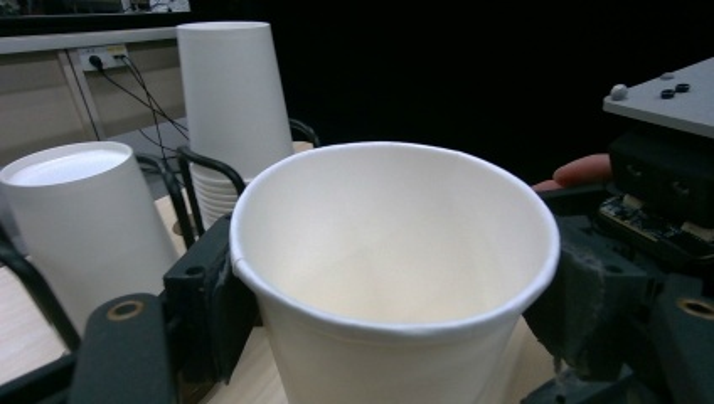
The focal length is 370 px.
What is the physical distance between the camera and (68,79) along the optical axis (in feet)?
4.183

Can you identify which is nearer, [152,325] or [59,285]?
[152,325]

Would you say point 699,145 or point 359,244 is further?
point 699,145

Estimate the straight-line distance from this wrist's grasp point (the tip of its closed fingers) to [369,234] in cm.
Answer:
0.8

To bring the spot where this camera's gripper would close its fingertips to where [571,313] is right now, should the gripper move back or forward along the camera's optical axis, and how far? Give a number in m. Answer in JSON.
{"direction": "back", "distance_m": 0.045}

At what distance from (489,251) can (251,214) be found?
0.057 meters

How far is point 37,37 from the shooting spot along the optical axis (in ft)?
3.833

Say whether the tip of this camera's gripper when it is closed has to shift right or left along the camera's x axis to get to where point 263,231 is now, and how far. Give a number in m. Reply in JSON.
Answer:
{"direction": "left", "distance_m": 0.032}

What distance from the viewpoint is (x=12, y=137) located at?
3.934 feet

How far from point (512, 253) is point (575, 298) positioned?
0.67 inches

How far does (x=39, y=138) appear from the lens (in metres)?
1.258

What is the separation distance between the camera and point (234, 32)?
201 millimetres

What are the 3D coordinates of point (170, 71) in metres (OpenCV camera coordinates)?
(-0.788, -0.555, 1.536)

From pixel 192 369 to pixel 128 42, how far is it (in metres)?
1.696

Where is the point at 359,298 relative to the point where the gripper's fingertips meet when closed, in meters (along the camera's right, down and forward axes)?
(-0.009, 0.023, 0.004)

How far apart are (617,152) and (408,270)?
4.86 inches

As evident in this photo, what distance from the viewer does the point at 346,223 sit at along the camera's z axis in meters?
0.105

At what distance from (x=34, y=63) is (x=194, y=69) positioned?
1.425 metres

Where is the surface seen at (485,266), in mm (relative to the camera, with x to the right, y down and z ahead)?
(32, 16, 91)

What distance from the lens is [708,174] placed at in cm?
13.4

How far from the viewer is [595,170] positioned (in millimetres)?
199

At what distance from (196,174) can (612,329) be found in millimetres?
236

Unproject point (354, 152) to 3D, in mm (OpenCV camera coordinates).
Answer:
(-1, -13, 98)

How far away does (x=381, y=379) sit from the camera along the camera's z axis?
6.2 cm

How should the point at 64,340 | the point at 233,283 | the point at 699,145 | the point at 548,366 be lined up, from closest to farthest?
1. the point at 233,283
2. the point at 699,145
3. the point at 64,340
4. the point at 548,366

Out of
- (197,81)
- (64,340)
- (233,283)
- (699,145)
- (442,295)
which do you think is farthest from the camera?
(197,81)

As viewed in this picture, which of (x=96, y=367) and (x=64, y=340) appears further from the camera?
(x=64, y=340)
